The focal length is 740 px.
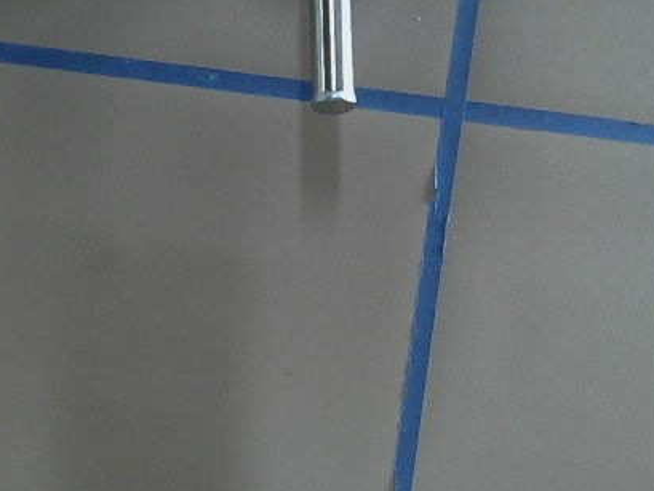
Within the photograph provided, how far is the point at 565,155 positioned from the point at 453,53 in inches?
2.90

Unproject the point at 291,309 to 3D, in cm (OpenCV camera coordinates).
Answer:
(-1.7, 3.1, 36.1)

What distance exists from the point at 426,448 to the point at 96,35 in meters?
0.26

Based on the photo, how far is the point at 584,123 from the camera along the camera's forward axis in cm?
36.8

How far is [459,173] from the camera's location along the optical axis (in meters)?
0.36

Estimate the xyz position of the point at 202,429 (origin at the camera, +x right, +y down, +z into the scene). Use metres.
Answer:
(-0.061, 0.090, 0.358)

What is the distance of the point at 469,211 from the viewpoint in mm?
365

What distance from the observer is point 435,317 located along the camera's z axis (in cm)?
36.3

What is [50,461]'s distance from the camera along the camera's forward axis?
0.35 metres

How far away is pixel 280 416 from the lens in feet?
1.18

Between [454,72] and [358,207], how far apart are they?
80mm

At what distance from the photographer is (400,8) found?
367 millimetres

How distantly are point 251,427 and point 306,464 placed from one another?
0.105ft

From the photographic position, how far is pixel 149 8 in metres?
0.36

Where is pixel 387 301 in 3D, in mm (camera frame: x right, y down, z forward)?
(30, 27, 362)

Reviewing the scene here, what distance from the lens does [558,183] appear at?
0.37m

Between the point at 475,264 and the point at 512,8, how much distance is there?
0.412ft

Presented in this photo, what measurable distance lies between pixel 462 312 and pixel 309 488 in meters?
0.11
